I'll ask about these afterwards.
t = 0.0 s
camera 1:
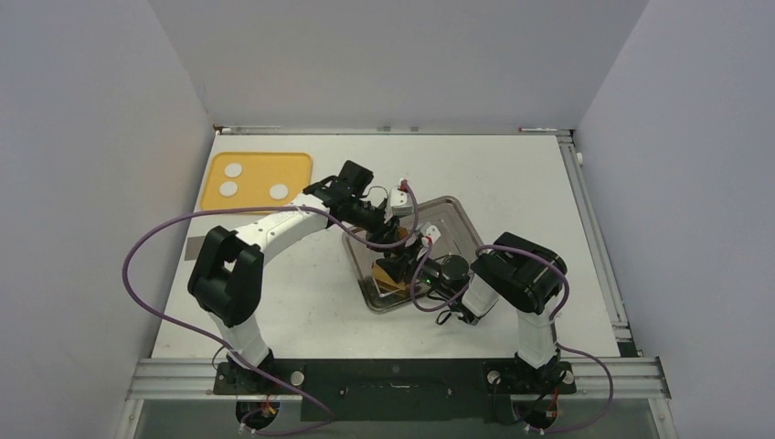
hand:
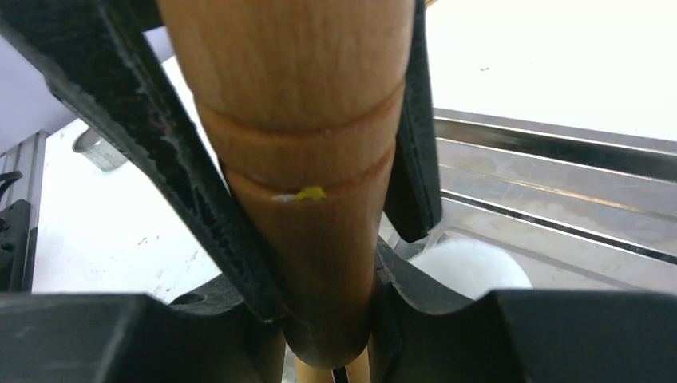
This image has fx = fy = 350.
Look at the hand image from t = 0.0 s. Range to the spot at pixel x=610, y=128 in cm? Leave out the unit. 20.9
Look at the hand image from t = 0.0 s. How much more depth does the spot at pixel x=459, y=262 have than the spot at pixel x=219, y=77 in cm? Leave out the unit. 15.2
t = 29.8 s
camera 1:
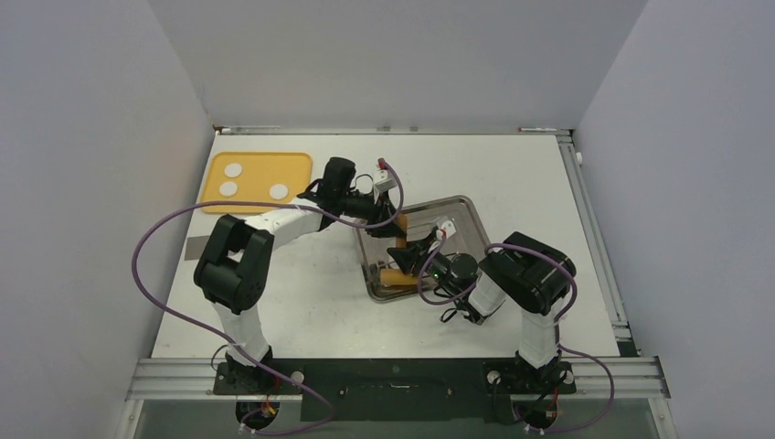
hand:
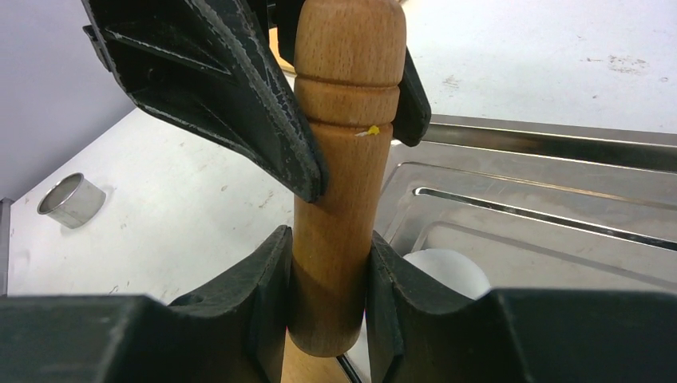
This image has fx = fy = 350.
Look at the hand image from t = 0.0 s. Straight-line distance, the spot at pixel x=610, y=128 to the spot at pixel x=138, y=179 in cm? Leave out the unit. 40.5
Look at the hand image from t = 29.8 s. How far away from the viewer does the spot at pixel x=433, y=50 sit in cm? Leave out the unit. 32.5
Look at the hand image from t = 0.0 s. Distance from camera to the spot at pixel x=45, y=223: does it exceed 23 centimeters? Yes
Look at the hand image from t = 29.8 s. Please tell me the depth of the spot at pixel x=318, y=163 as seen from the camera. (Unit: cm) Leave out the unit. 8.7
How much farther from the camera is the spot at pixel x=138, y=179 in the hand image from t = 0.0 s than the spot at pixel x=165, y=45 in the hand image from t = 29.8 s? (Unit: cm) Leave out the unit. 25.6
